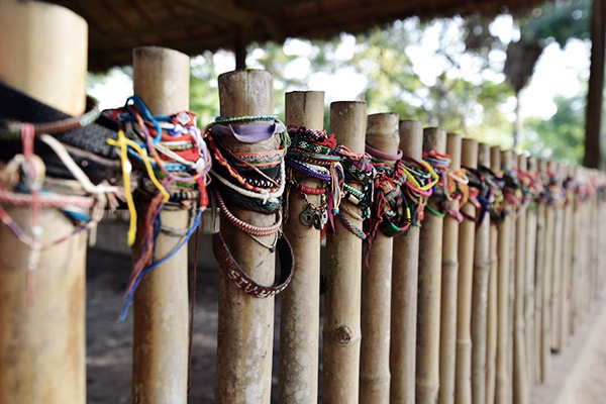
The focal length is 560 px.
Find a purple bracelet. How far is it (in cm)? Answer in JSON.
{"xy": [248, 131], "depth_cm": 52.6}
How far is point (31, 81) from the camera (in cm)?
40.6
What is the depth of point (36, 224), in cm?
39.9
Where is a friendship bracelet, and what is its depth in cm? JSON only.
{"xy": [242, 275], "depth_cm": 53.7}
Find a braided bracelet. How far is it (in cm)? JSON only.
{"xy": [247, 225], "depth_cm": 53.6}
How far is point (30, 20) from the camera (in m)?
0.401
